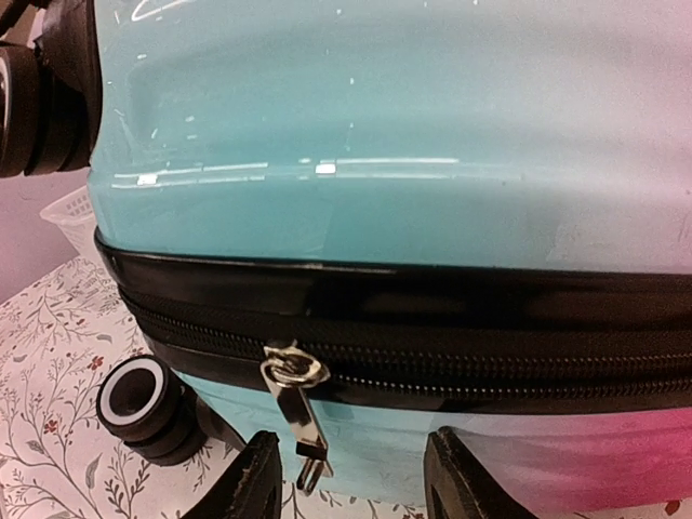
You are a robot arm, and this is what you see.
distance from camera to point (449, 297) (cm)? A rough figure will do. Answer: 7 cm.
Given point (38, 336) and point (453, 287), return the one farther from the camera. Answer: Point (38, 336).
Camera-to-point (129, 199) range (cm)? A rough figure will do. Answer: 9 cm.
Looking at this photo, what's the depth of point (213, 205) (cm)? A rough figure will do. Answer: 8 cm.
